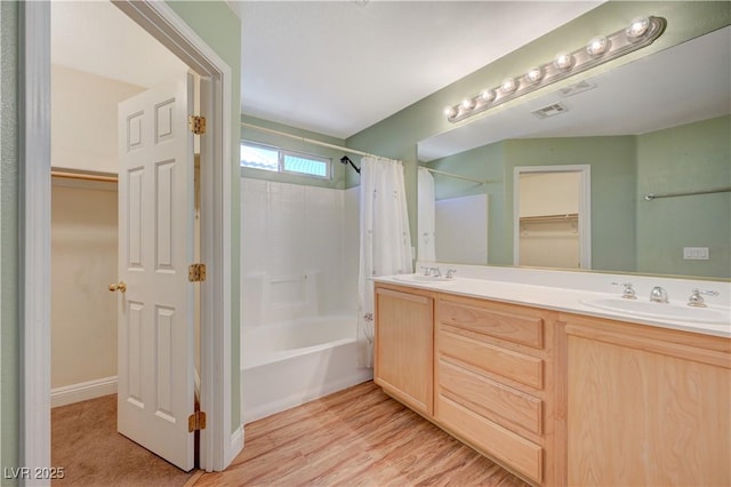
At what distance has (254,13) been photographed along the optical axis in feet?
5.30

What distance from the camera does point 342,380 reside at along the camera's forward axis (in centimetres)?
240

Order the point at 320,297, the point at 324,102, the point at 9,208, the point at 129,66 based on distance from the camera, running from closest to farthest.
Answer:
the point at 9,208
the point at 129,66
the point at 324,102
the point at 320,297

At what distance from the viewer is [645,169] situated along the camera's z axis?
1512mm

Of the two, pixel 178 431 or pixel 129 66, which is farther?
pixel 129 66

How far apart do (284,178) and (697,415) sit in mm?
3142

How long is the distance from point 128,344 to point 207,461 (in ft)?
2.57

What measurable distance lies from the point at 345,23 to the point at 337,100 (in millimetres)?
891

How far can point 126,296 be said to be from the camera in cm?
166

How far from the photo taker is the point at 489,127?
2.13 m

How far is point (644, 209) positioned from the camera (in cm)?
150

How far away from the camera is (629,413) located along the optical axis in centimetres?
107

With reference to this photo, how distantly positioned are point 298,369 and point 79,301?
1.72 meters

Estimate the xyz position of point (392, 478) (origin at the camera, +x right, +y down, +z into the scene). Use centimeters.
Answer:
(14, 119, 148)

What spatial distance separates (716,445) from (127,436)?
8.82 ft

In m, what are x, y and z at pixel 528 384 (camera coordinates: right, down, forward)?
(0.74, 0.65, 1.33)

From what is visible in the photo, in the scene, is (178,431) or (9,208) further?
(178,431)

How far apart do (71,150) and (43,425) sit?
2.11m

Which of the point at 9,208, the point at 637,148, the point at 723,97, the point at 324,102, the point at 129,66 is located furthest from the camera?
the point at 324,102

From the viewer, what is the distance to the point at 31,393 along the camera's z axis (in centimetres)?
65

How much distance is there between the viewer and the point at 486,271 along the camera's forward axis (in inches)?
84.7

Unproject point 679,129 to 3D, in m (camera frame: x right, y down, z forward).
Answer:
(1.52, -0.55, 1.41)

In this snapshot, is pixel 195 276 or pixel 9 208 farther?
pixel 195 276
